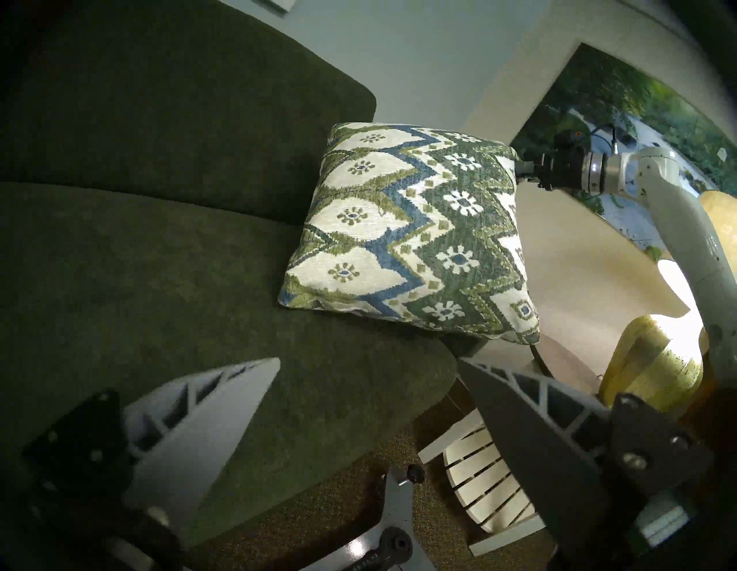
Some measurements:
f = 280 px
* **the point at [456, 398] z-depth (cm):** 147
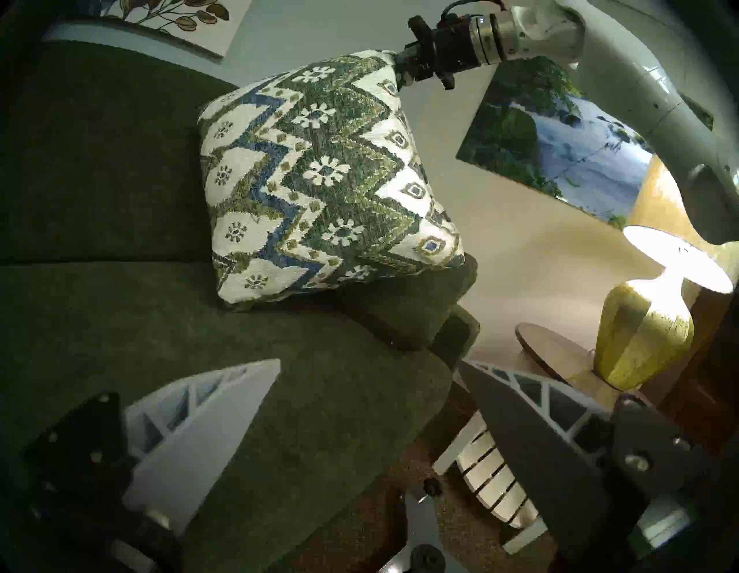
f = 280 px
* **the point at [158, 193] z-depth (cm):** 51
